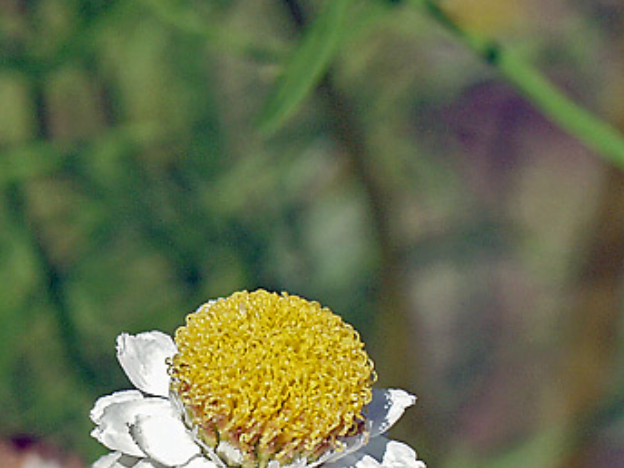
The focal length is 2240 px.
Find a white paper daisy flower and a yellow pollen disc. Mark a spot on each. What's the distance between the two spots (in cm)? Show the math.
White paper daisy flower: at (253, 443), depth ≈ 13.3 cm
Yellow pollen disc: at (271, 380), depth ≈ 13.1 cm
Offset in the image plane ≈ 0.4 cm
Depth offset = 13.3 - 13.1 = 0.2 cm
Straight-line distance = √(offset in the image plane² + depth offset²) = √(0.4² + 0.2²) = 0.4 cm
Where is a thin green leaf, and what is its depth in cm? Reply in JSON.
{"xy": [594, 126], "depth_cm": 16.6}
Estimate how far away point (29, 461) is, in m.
0.177
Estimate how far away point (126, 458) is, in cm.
13.5
